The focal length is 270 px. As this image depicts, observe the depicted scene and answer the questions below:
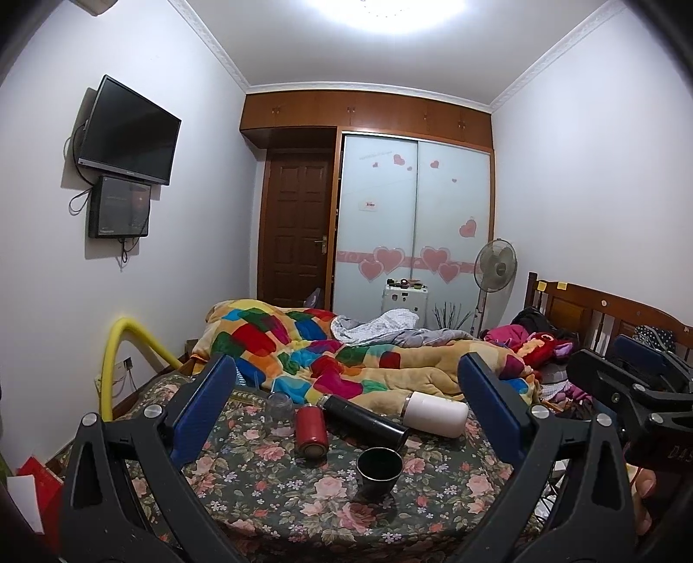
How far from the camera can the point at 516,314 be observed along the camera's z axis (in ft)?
6.06

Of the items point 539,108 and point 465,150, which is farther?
point 465,150

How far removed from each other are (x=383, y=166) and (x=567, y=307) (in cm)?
193.1

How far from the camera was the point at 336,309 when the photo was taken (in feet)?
8.21

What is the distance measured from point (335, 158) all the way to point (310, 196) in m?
0.77

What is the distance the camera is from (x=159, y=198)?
1.31 meters

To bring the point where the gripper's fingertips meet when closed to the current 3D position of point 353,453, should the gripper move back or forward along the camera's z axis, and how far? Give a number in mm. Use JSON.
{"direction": "forward", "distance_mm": 319}

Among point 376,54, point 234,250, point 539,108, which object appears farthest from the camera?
point 234,250

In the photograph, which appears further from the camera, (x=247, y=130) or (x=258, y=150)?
(x=258, y=150)

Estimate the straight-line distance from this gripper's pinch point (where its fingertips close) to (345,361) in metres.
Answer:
0.95

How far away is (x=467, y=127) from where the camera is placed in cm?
218.9

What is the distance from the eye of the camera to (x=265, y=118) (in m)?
2.24

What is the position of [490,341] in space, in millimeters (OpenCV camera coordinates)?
(892, 384, 1455)

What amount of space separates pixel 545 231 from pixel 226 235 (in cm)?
272.0

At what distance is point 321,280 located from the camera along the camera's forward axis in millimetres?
3079

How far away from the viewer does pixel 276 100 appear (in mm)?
2209

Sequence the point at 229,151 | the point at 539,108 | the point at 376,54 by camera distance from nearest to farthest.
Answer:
the point at 539,108 < the point at 376,54 < the point at 229,151

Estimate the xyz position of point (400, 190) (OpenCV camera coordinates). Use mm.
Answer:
(493, -822, 2338)

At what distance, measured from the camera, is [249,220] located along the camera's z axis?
9.617 feet

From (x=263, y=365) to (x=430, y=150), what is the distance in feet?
7.71

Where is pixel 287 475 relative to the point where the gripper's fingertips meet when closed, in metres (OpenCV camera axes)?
(-0.108, 0.321, 0.249)

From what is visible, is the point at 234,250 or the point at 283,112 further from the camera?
the point at 234,250

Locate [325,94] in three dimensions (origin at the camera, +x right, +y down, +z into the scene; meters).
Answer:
(-0.210, -1.840, 2.191)

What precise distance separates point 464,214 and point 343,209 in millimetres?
1163

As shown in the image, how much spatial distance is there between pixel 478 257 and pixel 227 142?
94.72 inches

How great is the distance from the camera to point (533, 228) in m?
1.63

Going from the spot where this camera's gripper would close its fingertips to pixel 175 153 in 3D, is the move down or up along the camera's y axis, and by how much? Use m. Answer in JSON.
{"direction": "up", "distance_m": 0.875}
